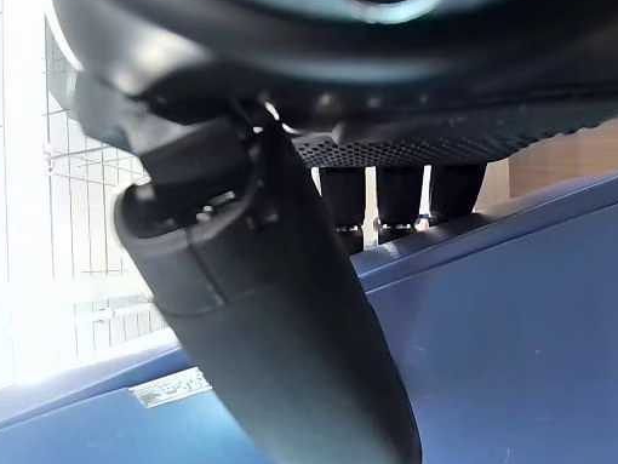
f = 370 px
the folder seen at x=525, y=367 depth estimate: 11.1cm
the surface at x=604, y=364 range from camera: 10.9cm
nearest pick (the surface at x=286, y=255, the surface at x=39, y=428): the surface at x=286, y=255
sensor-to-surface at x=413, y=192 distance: 12.5cm
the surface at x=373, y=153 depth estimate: 8.9cm
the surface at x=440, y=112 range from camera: 5.9cm
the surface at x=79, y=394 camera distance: 12.5cm
